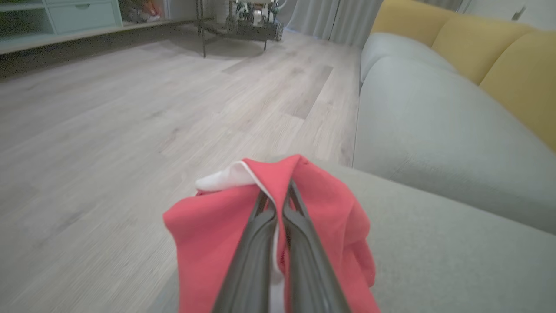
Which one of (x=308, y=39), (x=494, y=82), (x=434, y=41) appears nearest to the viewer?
(x=494, y=82)

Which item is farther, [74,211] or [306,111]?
[306,111]

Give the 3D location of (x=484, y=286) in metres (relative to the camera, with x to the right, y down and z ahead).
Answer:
(0.222, 0.145, 0.212)

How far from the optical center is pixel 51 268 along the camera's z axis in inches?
19.09

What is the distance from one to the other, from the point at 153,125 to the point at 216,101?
0.345 m

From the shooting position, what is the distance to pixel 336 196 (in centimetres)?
12.1

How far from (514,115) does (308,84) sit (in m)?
1.099

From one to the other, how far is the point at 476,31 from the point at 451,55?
23.1 centimetres

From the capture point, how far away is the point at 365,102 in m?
0.983

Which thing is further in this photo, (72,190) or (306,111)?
(306,111)

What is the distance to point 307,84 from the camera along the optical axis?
5.073ft

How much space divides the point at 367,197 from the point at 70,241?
742 mm

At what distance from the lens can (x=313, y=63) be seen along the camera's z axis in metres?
1.977

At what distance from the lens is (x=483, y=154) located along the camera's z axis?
480 mm

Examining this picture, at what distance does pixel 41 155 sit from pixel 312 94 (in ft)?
4.463

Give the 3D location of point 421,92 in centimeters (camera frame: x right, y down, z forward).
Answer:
(50.6, -20.4, 73.6)

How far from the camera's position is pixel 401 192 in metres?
0.318

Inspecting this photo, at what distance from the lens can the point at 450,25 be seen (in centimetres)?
170.6

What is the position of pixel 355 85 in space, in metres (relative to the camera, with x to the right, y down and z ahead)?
(0.621, -0.517, 1.693)

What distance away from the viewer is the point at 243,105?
3.845ft

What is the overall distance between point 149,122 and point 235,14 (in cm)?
187.0

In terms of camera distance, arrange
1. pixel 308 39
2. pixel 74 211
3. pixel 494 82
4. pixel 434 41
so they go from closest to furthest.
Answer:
pixel 74 211 < pixel 494 82 < pixel 434 41 < pixel 308 39

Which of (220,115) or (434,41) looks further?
(434,41)
